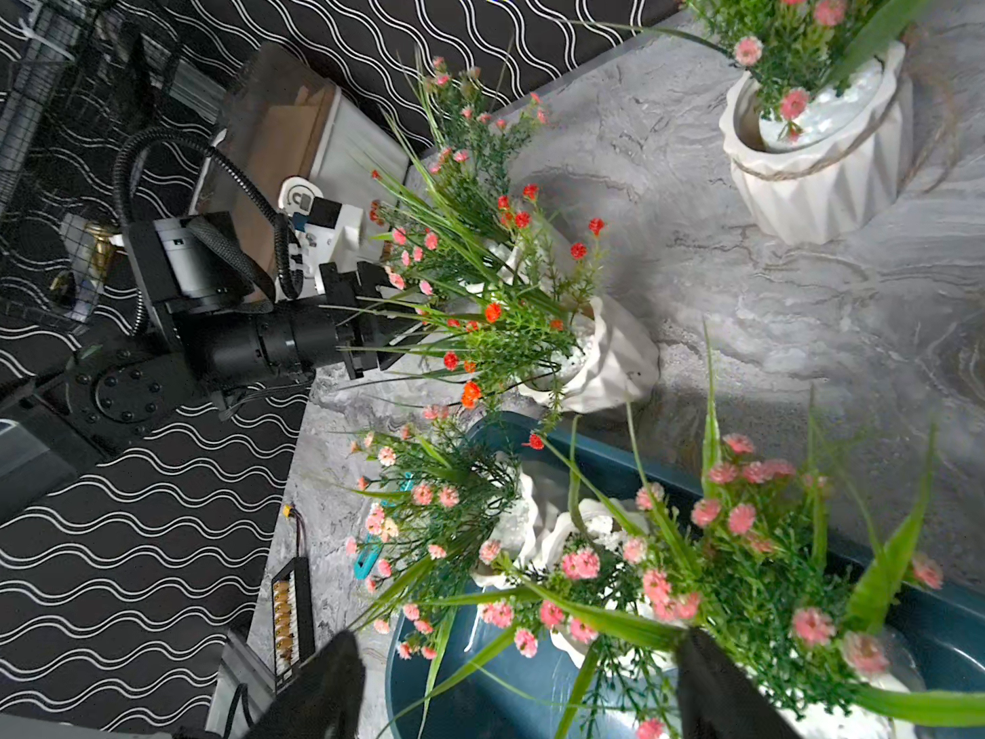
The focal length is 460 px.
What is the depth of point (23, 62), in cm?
51.9
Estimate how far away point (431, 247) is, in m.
0.310
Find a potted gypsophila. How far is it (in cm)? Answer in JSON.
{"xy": [521, 324], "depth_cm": 24.8}
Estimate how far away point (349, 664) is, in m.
0.089
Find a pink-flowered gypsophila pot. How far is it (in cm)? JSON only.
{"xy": [810, 207], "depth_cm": 26.4}
